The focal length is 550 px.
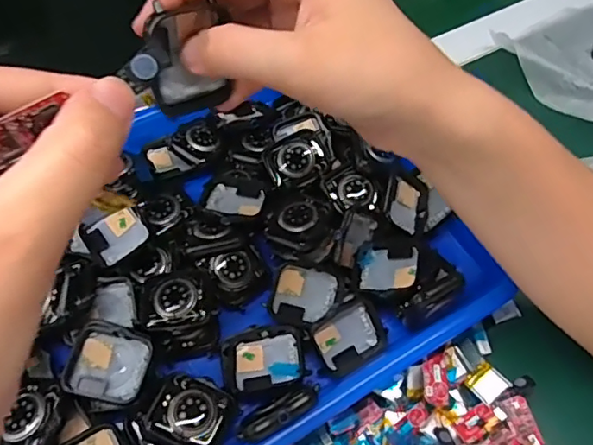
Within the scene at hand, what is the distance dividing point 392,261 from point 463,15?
815 mm

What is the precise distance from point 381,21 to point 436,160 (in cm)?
6.5

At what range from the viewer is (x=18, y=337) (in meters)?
0.135

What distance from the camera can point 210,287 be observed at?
32.7cm

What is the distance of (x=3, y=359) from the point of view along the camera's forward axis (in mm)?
133

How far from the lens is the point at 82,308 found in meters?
0.316

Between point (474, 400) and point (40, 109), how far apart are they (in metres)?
0.278

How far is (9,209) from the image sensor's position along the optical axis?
4.99 inches

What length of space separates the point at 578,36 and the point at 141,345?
437mm

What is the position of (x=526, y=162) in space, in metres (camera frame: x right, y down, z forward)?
(0.100, -0.026, 0.230)

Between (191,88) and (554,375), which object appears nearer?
(191,88)

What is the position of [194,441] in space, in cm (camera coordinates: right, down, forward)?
(-5.1, 11.1, 28.5)

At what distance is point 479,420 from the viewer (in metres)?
0.308

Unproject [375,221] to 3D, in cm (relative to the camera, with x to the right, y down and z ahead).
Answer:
(5.1, -0.1, 35.4)

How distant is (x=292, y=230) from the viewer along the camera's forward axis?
340 millimetres

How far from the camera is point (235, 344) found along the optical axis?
0.321 meters

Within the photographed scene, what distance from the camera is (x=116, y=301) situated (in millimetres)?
340

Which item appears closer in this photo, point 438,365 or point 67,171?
point 67,171

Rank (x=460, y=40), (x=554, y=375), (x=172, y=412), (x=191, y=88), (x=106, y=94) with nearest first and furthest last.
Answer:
(x=106, y=94)
(x=191, y=88)
(x=172, y=412)
(x=554, y=375)
(x=460, y=40)

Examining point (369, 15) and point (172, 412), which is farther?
point (172, 412)

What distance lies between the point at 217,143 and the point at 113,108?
0.799 ft

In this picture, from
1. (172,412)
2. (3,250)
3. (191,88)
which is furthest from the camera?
(172,412)

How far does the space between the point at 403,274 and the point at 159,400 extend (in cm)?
15.2
